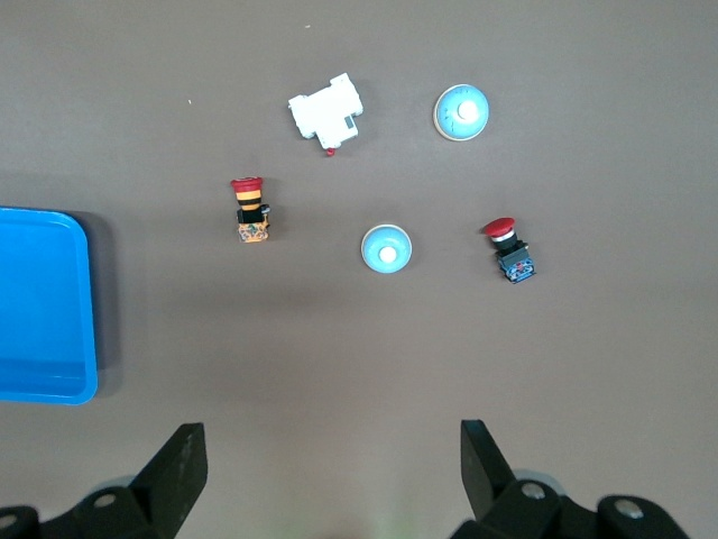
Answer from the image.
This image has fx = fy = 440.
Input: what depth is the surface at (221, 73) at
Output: ~20.3 inches.
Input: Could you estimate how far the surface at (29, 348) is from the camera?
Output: ~23.5 inches.
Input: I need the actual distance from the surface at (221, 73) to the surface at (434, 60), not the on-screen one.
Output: ~10.0 inches.
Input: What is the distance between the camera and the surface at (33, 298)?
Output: ~22.9 inches.
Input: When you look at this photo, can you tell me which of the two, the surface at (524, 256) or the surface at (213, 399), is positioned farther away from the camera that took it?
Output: The surface at (213, 399).
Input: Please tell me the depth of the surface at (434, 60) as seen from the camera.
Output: ~20.1 inches.
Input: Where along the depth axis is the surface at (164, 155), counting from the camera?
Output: ~21.2 inches.
